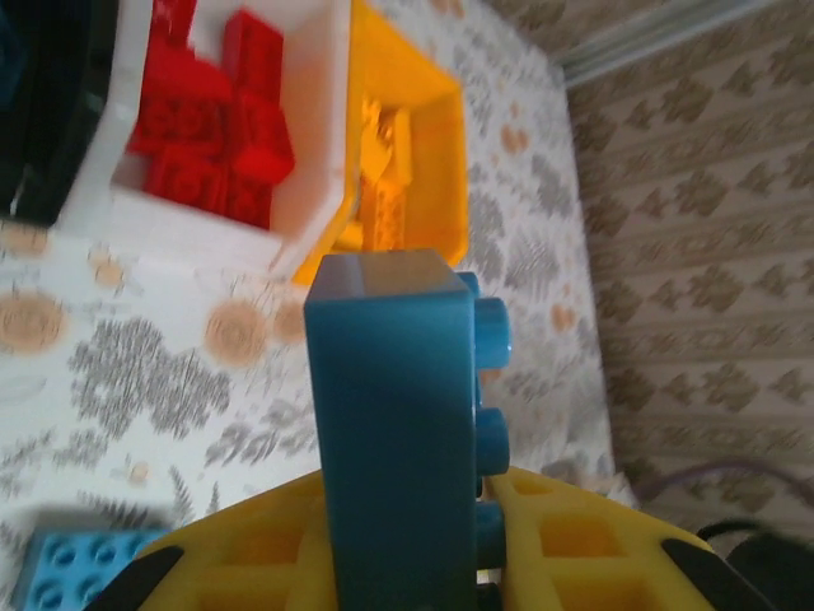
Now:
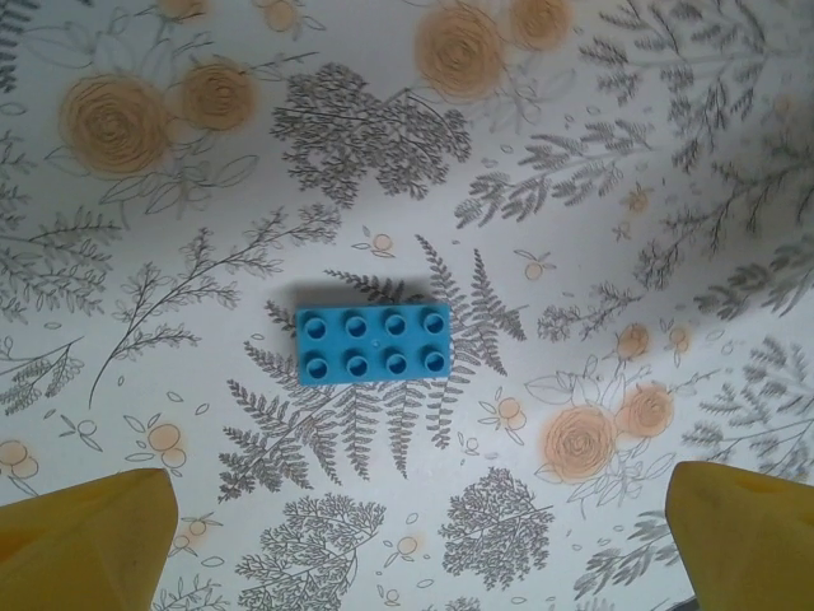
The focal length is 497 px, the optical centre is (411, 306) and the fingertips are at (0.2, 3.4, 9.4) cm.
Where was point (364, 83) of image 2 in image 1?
[162, 337]
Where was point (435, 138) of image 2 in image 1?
[205, 391]
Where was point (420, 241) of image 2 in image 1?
[173, 471]
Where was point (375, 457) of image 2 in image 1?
out of view
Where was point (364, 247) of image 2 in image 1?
[121, 475]
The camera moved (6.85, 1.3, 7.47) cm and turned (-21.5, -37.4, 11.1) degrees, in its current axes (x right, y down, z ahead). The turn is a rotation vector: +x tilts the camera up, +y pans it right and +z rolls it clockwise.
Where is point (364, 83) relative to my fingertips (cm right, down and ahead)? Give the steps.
In image 1: (162, 337)
Lens distortion: small
Corrected for the turn = (162, 337) rotated by (21.5, 37.4, -11.1) degrees = (496, 160)
Disparity in x = 496 − 364 = 132 px
Pixels from centre = 496 − 411 = 85 px
Depth = (focal length × move right − pixels from centre × move ahead) / disparity = (497 × 6.85 − 85 × 7.47) / 132 = (3404.45 − 634.95) / 132 = 2769.5 / 132 = 21.0 cm
Right of the camera = (x − centre x) × depth / focal length = (364 − 411) × 21.0 / 497 = -2.0 cm
Down from the camera = (y − centre y) × depth / focal length = (83 − 306) × 21.0 / 497 = -9.4 cm
From the fingertips = (right, down, depth) − fingertips = (-2.0, -9.4, 21.0) − (0.2, 3.4, 9.4) = (-2.2, -12.8, 11.6) cm
Would closing now pinch that exact spot? no
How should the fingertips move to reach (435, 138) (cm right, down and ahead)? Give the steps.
In image 1: (205, 391)
Lens distortion: small
Corrected for the turn = (205, 391) rotated by (21.5, 37.4, -11.1) degrees = (546, 202)
Disparity in x = 546 − 435 = 111 px
Pixels from centre = 546 − 411 = 135 px
Depth = (focal length × move right − pixels from centre × move ahead) / disparity = (497 × 6.85 − 135 × 7.47) / 111 = (3404.45 − 1008.45) / 111 = 2396 / 111 = 21.6 cm
Right of the camera = (x − centre x) × depth / focal length = (435 − 411) × 21.6 / 497 = 1.0 cm
Down from the camera = (y − centre y) × depth / focal length = (138 − 306) × 21.6 / 497 = -7.3 cm
From the fingertips = (right, down, depth) − fingertips = (1.0, -7.3, 21.6) − (0.2, 3.4, 9.4) = (0.8, -10.7, 12.2) cm
Would closing now pinch that exact spot? no
